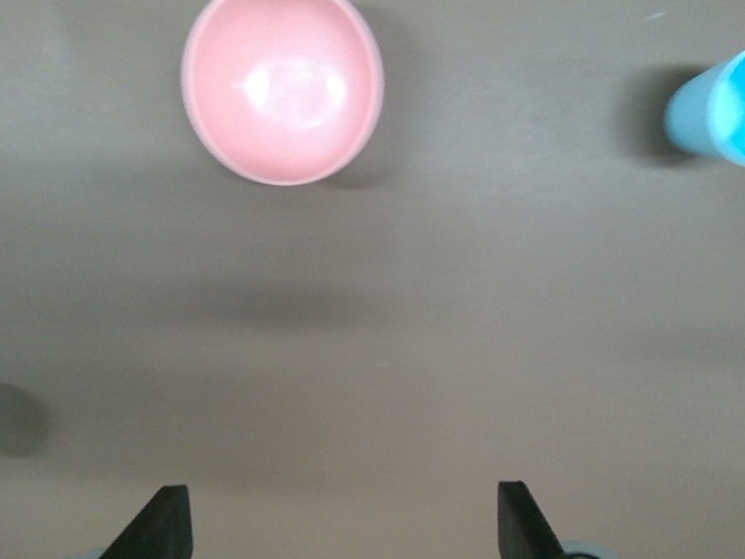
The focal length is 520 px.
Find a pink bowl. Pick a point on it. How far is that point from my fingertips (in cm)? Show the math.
Where the fingertips would meet: pixel (346, 489), depth ≈ 16.4 cm
Pink bowl: pixel (284, 78), depth ≈ 38.9 cm
Ahead = object depth - fingertip depth = 38.9 - 16.4 = 22.5 cm
Right of the fingertips ≈ -6.2 cm
Down from the fingertips ≈ -22.4 cm
Distance = sqrt(ahead^2 + right^2 + down^2) = sqrt(22.5^2 + (-6.2)^2 + (-22.4)^2) = 32.3 cm
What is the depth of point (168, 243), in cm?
44.0
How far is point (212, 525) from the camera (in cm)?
51.4
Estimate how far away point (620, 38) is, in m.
0.379
